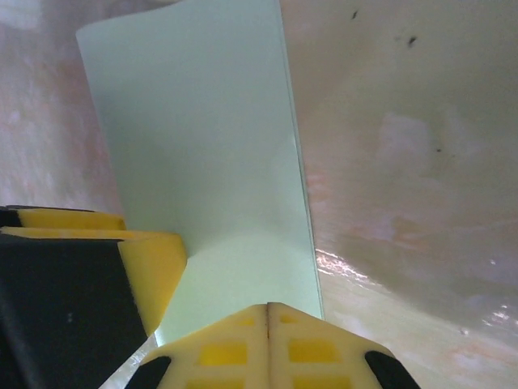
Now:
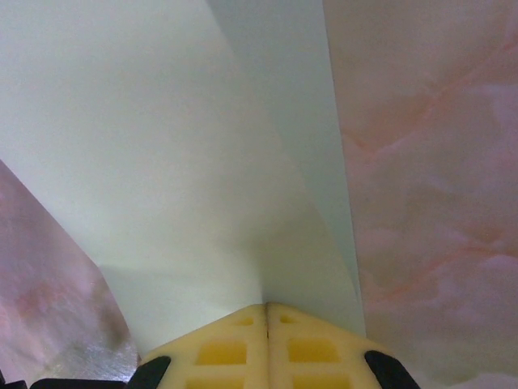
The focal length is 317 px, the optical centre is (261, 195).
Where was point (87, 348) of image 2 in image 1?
hidden
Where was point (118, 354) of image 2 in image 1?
hidden
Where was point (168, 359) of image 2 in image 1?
on the gripper
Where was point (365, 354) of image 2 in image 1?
on the gripper
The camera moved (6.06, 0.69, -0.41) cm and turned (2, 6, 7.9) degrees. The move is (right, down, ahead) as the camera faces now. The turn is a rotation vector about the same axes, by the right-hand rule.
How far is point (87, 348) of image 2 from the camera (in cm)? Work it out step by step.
Match in image 1: hidden, so can't triangulate
Depth by eye ≈ 16.4 cm
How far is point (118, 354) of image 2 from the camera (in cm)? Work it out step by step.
Match in image 1: hidden, so can't triangulate
Depth by eye ≈ 14.9 cm
